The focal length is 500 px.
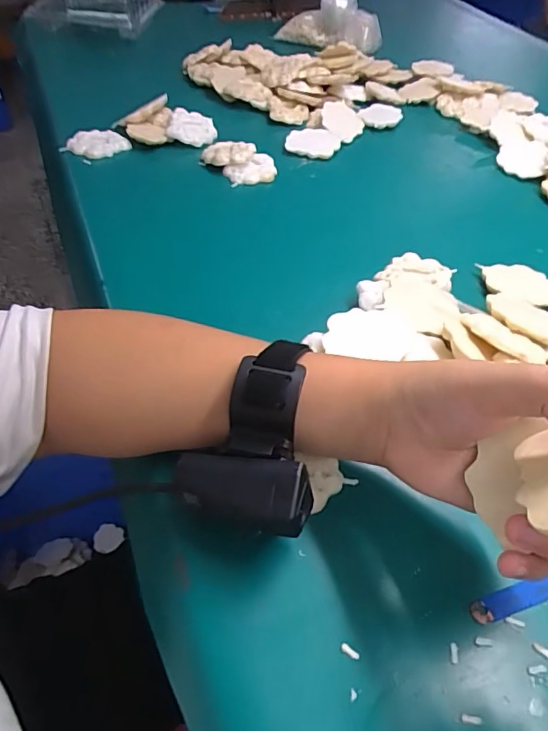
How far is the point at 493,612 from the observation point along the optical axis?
257 millimetres

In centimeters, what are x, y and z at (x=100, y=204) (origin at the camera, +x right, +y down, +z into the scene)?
(-20.3, -18.8, 58.5)

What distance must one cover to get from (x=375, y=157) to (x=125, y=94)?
0.463 meters

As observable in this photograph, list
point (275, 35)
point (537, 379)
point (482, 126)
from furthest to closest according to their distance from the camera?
point (275, 35) → point (482, 126) → point (537, 379)

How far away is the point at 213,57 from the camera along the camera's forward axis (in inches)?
28.68

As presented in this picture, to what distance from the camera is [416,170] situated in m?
0.620

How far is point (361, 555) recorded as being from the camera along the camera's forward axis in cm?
27.6

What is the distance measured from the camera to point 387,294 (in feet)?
1.252

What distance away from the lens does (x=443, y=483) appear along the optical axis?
251 mm

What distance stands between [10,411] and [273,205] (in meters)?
0.377

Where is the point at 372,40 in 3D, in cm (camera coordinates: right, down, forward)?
(16.4, -54.3, 83.5)

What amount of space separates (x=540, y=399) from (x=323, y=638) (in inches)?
6.07

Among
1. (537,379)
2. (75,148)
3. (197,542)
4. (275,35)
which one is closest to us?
(537,379)

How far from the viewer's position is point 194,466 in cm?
26.2

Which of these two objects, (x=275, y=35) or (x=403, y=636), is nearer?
(x=403, y=636)

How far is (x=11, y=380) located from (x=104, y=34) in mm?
802

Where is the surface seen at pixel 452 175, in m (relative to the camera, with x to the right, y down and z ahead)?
(0.215, -0.228, 0.602)

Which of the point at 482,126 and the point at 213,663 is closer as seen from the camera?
the point at 213,663

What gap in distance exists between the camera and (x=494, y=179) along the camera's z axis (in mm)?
591

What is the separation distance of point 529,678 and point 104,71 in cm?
97.2

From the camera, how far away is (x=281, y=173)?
0.564 meters

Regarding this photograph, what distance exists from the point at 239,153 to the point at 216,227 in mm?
84
